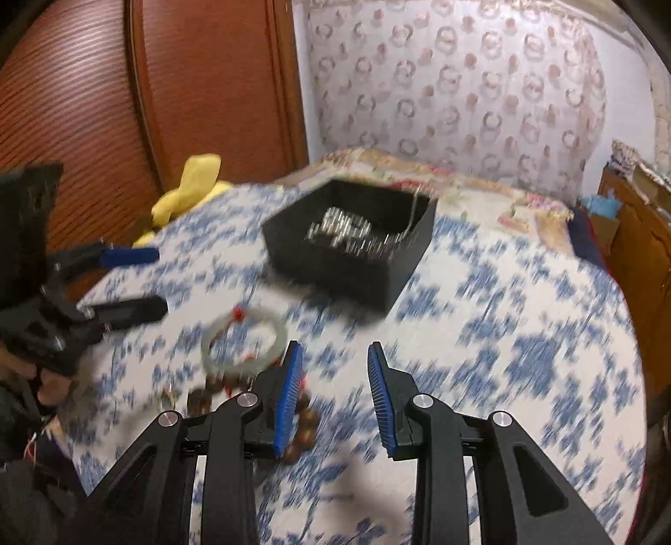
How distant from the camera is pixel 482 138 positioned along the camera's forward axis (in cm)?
153.6

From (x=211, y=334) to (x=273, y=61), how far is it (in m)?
1.325

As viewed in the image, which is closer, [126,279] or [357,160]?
[126,279]

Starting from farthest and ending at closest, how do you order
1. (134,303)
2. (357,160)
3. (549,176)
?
1. (549,176)
2. (357,160)
3. (134,303)

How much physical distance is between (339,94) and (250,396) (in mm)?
2308

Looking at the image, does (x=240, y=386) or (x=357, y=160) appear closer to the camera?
(x=240, y=386)

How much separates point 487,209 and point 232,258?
3.281ft

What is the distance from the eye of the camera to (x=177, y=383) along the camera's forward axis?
17.4 cm

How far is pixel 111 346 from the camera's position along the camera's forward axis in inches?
7.96

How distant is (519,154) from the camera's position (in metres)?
1.442

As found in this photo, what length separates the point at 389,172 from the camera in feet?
4.072

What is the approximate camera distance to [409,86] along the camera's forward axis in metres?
1.552

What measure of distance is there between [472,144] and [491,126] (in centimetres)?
21.4

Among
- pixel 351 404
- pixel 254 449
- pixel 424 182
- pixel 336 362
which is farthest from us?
pixel 424 182

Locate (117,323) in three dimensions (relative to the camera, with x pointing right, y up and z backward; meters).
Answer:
(-0.118, -0.026, -0.107)

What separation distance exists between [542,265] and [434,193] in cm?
88.4

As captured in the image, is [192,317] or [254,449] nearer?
[254,449]

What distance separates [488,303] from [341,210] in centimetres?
20.3

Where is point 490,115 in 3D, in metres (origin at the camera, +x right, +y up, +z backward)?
(1.089, 1.126, -1.396)

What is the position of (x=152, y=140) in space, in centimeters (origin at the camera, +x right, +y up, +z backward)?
(-59.9, 44.4, -63.9)

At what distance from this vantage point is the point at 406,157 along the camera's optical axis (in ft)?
6.350

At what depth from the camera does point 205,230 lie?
0.364m

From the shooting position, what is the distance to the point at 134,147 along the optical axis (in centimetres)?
61.8
